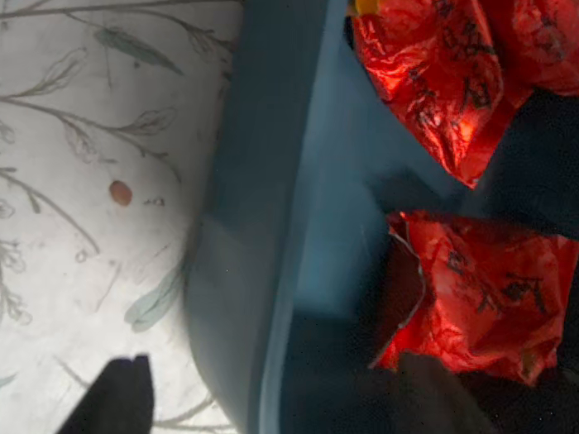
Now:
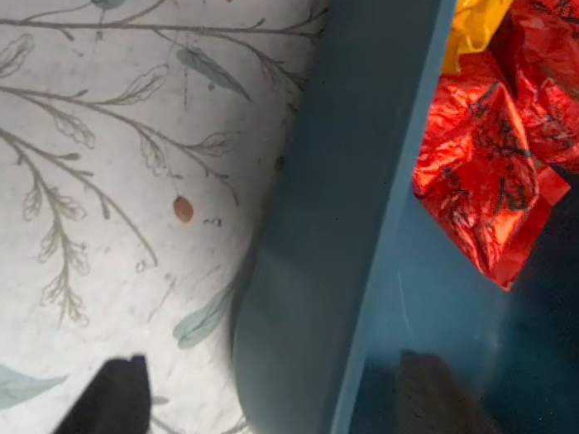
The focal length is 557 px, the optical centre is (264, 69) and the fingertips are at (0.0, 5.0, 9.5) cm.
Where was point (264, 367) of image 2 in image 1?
[215, 338]
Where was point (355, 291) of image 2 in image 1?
[281, 253]
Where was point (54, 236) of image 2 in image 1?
out of view
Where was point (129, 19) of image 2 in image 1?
[36, 5]
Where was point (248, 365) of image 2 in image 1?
[203, 339]
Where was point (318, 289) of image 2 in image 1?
[252, 253]
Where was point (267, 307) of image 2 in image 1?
[213, 278]
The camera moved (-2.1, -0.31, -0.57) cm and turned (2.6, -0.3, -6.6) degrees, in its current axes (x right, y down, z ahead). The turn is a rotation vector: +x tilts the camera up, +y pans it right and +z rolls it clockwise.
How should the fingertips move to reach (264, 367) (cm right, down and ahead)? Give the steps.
In image 1: (215, 338)
Lens distortion: small
Without the rotation = (215, 338) rotated by (-2.6, 0.3, 6.6) degrees = (184, 362)
Disparity in x = 184 - 264 = -80 px
Pixels from centre = 184 - 264 = -80 px
Depth = (focal length × move right - pixels from centre × move ahead) / disparity = (557 × (-2.1) - (-80) × (-0.57)) / (-80) = (-1169.7 - 45.6) / (-80) = -1215.3 / (-80) = 15.2 cm
Right of the camera ≈ 0.0 cm
Down from the camera ≈ 7.6 cm
From the fingertips = (right, down, depth) - fingertips = (0.0, 7.6, 15.2) - (0.0, 5.0, 9.5) = (0.0, 2.6, 5.7) cm
Between the fingers? no
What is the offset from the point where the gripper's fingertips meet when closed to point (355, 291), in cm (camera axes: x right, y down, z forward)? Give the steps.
In image 1: (281, 253)
Lens distortion: small
Without the rotation = (281, 253) rotated by (-2.6, 0.3, 6.6) degrees = (261, 282)
Disparity in x = 261 - 355 = -94 px
Pixels from centre = 261 - 264 = -3 px
Depth = (focal length × move right - pixels from centre × move ahead) / disparity = (557 × (-2.1) - (-3) × (-0.57)) / (-94) = (-1169.7 - 1.71) / (-94) = -1171.41 / (-94) = 12.5 cm
Right of the camera ≈ 2.0 cm
Down from the camera ≈ 4.6 cm
From the fingertips = (right, down, depth) - fingertips = (2.0, 4.6, 12.5) - (0.0, 5.0, 9.5) = (2.0, -0.4, 3.0) cm
Between the fingers? no
